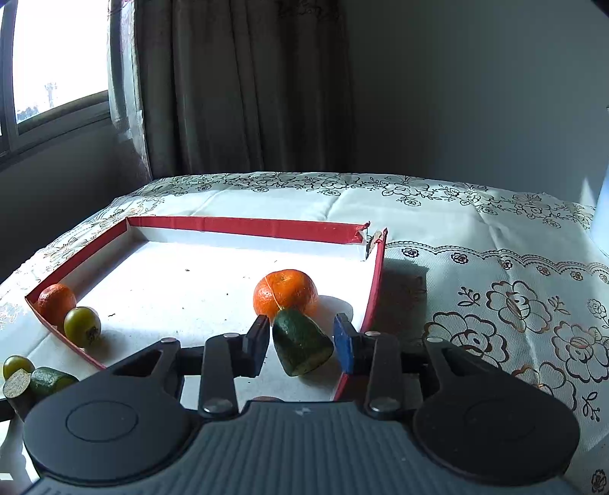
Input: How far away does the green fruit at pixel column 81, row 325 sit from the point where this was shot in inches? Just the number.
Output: 6.6
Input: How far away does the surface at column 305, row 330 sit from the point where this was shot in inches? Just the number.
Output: 5.7
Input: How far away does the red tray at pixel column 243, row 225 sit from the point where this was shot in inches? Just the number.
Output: 11.0
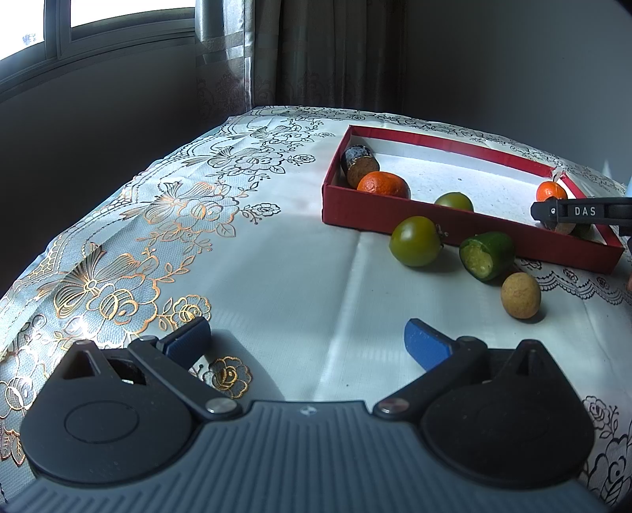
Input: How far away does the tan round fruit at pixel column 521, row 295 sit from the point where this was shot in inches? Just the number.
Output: 5.6
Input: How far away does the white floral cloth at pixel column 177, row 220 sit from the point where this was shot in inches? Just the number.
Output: 9.2
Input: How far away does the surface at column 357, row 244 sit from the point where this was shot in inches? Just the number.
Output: 8.4
